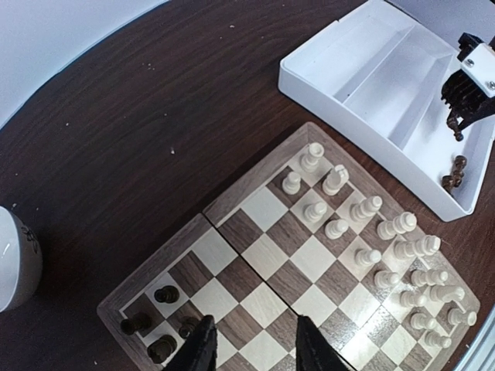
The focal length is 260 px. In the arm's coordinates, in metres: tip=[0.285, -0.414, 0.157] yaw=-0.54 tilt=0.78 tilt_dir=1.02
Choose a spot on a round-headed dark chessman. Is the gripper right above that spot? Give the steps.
Round-headed dark chessman: at (164, 347)
Going straight down, the gripper lands at: (255, 306)
Offset right in the picture ≈ -0.072 m
Offset up in the picture ≈ -0.036 m
Picture right, in the arm's axes = (cos(yaw), sin(yaw)) = (cos(-0.54), sin(-0.54)) = (0.858, -0.514)
Picture up, in the arm's axes = (-sin(yaw), cos(yaw)) = (0.514, 0.858)
Move = offset right × picture right + offset up × picture up = -0.072 × (0.858, -0.514) + (-0.036) × (0.514, 0.858) = (-0.080, 0.006) m
Goal = tip + move = (0.285, -0.414) + (-0.080, 0.006) = (0.205, -0.408) m
Distance to move = √((-0.080)² + 0.006²) = 0.080 m
Lined up (within 0.02 m)? 0.080 ≥ 0.02, so no
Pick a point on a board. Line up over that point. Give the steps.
Board: at (250, 264)
Going straight down, the gripper lands at: (255, 306)
Offset right in the picture ≈ -0.005 m
Offset up in the picture ≈ 0.036 m
Picture right, in the arm's axes = (cos(yaw), sin(yaw)) = (cos(-0.54), sin(-0.54)) = (0.858, -0.514)
Picture up, in the arm's axes = (-sin(yaw), cos(yaw)) = (0.514, 0.858)
Move = offset right × picture right + offset up × picture up = -0.005 × (0.858, -0.514) + 0.036 × (0.514, 0.858) = (0.014, 0.033) m
Goal = tip + move = (0.285, -0.414) + (0.014, 0.033) = (0.299, -0.381) m
Distance to move = √(0.014² + 0.033²) = 0.036 m
Lined up to begin with (within 0.02 m)? 0.036 ≥ 0.02, so no
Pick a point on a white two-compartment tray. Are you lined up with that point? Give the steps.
White two-compartment tray: at (377, 59)
Going straight down, the gripper lands at: (255, 306)
Offset right in the picture ≈ 0.175 m
Offset up in the picture ≈ 0.310 m
Picture right, in the arm's axes = (cos(yaw), sin(yaw)) = (cos(-0.54), sin(-0.54)) = (0.858, -0.514)
Picture up, in the arm's axes = (-sin(yaw), cos(yaw)) = (0.514, 0.858)
Move = offset right × picture right + offset up × picture up = 0.175 × (0.858, -0.514) + 0.310 × (0.514, 0.858) = (0.309, 0.176) m
Goal = tip + move = (0.285, -0.414) + (0.309, 0.176) = (0.594, -0.238) m
Distance to move = √(0.309² + 0.176²) = 0.356 m
Lined up (within 0.02 m)? 0.356 ≥ 0.02, so no
